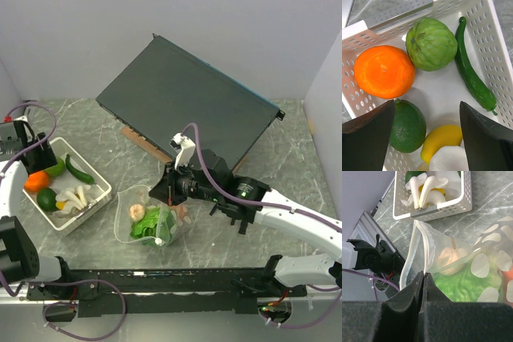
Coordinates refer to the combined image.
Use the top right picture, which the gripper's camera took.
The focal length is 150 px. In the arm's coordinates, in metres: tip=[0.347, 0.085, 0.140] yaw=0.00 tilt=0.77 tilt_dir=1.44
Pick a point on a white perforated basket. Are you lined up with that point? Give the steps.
White perforated basket: at (503, 64)
Going straight down, the gripper lands at: (421, 87)
Offset right in the picture ≈ 0.104 m
Offset up in the picture ≈ 0.041 m
Picture right, in the arm's axes = (cos(yaw), sin(yaw)) = (cos(0.00), sin(0.00)) = (1.000, 0.000)
Picture up, in the arm's axes = (-sin(yaw), cos(yaw)) = (0.000, 1.000)
Move = offset right * picture right + offset up * picture up = 0.104 * (1.000, 0.000) + 0.041 * (0.000, 1.000) = (0.104, 0.041) m
Goal = tip + move = (0.347, 0.085) + (0.104, 0.041) = (0.451, 0.126) m
Length of the move = sqrt(0.104^2 + 0.041^2) = 0.112 m
Lined up (within 0.02 m)? 0.112 >= 0.02, so no
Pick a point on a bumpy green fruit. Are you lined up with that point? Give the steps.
Bumpy green fruit: at (431, 43)
Going straight down, the gripper lands at: (421, 87)
Offset right in the picture ≈ 0.009 m
Offset up in the picture ≈ 0.065 m
Picture right, in the arm's axes = (cos(yaw), sin(yaw)) = (cos(0.00), sin(0.00)) = (1.000, 0.000)
Picture up, in the arm's axes = (-sin(yaw), cos(yaw)) = (0.000, 1.000)
Move = offset right * picture right + offset up * picture up = 0.009 * (1.000, 0.000) + 0.065 * (0.000, 1.000) = (0.009, 0.065) m
Goal = tip + move = (0.347, 0.085) + (0.009, 0.065) = (0.356, 0.150) m
Length of the move = sqrt(0.009^2 + 0.065^2) = 0.066 m
Lined up (within 0.02 m)? 0.066 >= 0.02, so no
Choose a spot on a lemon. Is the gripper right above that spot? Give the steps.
Lemon: at (442, 139)
Going straight down, the gripper lands at: (421, 87)
Offset right in the picture ≈ 0.029 m
Offset up in the picture ≈ -0.072 m
Picture right, in the arm's axes = (cos(yaw), sin(yaw)) = (cos(0.00), sin(0.00)) = (1.000, 0.000)
Picture up, in the arm's axes = (-sin(yaw), cos(yaw)) = (0.000, 1.000)
Move = offset right * picture right + offset up * picture up = 0.029 * (1.000, 0.000) + (-0.072) * (0.000, 1.000) = (0.029, -0.072) m
Goal = tip + move = (0.347, 0.085) + (0.029, -0.072) = (0.376, 0.013) m
Length of the move = sqrt(0.029^2 + (-0.072)^2) = 0.078 m
Lined up (within 0.02 m)? 0.078 >= 0.02, so no
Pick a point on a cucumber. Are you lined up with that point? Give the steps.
Cucumber: at (473, 76)
Going straight down, the gripper lands at: (421, 87)
Offset right in the picture ≈ 0.083 m
Offset up in the picture ≈ 0.022 m
Picture right, in the arm's axes = (cos(yaw), sin(yaw)) = (cos(0.00), sin(0.00)) = (1.000, 0.000)
Picture up, in the arm's axes = (-sin(yaw), cos(yaw)) = (0.000, 1.000)
Move = offset right * picture right + offset up * picture up = 0.083 * (1.000, 0.000) + 0.022 * (0.000, 1.000) = (0.083, 0.022) m
Goal = tip + move = (0.347, 0.085) + (0.083, 0.022) = (0.430, 0.107) m
Length of the move = sqrt(0.083^2 + 0.022^2) = 0.086 m
Lined up (within 0.02 m)? 0.086 >= 0.02, so no
